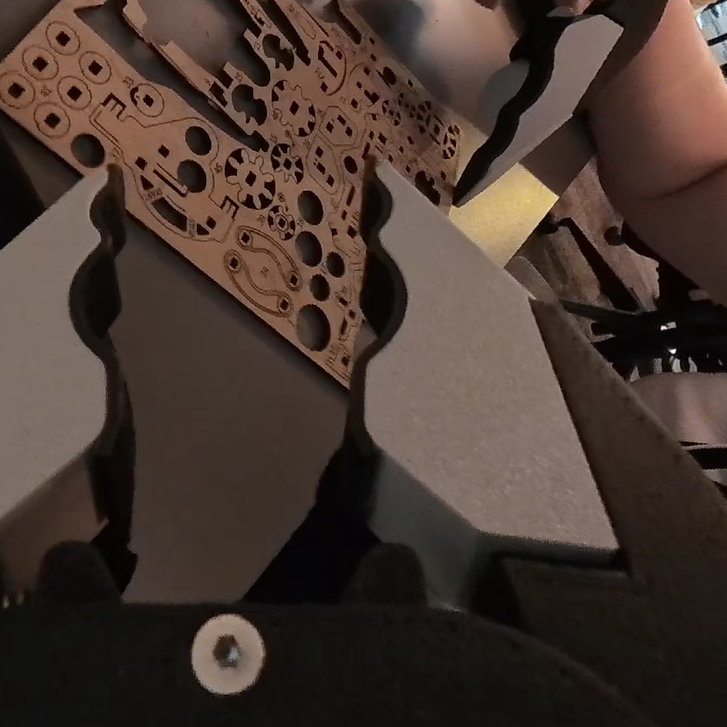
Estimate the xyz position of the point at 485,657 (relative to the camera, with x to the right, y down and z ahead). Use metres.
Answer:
(0.008, 0.022, 0.059)

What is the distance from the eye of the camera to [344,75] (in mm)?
252

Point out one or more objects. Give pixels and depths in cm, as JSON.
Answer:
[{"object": "laser-cut wooden parts sheet", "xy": [211, 123], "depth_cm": 19.1}]

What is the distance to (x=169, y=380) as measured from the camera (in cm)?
17.3

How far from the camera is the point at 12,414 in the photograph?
7.2 cm

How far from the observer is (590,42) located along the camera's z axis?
0.27 metres

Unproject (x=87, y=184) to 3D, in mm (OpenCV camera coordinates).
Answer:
(-54, -34, 109)

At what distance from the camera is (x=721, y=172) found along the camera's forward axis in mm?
477

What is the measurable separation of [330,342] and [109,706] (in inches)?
6.78

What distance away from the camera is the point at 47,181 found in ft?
0.49

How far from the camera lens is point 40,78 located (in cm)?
14.5

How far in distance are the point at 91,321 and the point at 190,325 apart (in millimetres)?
85

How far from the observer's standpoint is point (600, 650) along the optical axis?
65 mm
